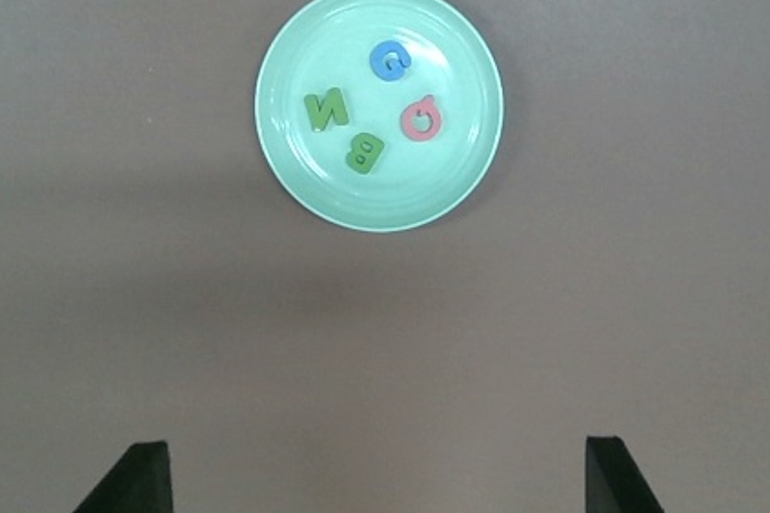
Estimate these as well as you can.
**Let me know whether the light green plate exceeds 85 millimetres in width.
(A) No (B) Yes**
B

